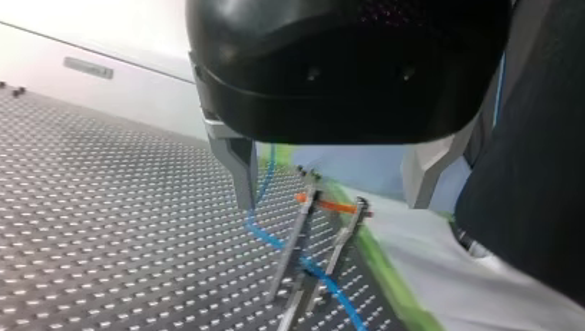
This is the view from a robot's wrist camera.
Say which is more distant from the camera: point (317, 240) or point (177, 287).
point (317, 240)
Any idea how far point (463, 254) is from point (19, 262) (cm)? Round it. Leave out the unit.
69
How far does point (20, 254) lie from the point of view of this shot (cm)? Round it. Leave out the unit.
35
